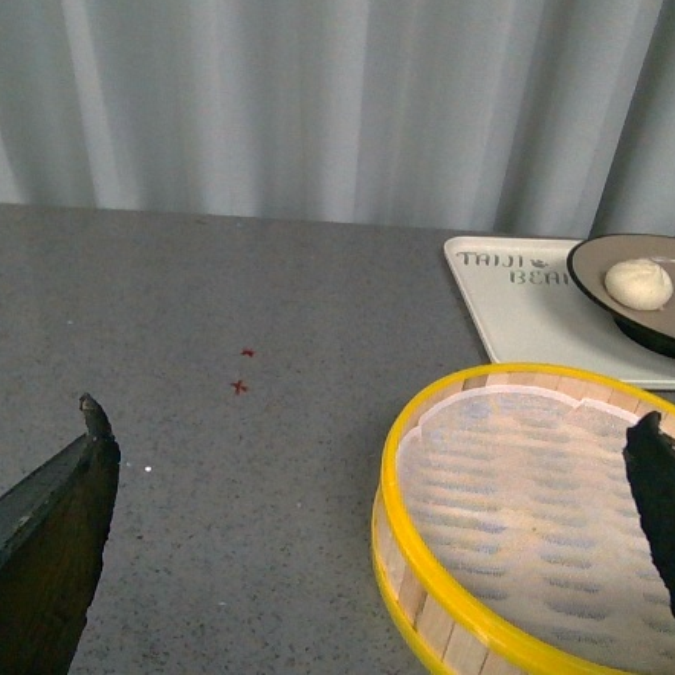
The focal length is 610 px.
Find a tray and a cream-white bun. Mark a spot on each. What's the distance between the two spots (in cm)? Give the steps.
Tray: at (532, 315), depth ≈ 60.7 cm
Cream-white bun: at (637, 284), depth ≈ 57.5 cm
Difference across the image ≈ 9.4 cm
Depth difference = 60.7 - 57.5 = 3.2 cm
Straight-line distance = √(difference across the image² + depth difference²) = √(9.4² + 3.2²) = 9.9 cm
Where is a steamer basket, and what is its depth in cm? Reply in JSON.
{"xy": [454, 628], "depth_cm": 26.9}
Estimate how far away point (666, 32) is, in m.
0.653
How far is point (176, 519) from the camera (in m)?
0.373
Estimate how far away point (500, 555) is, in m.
0.340
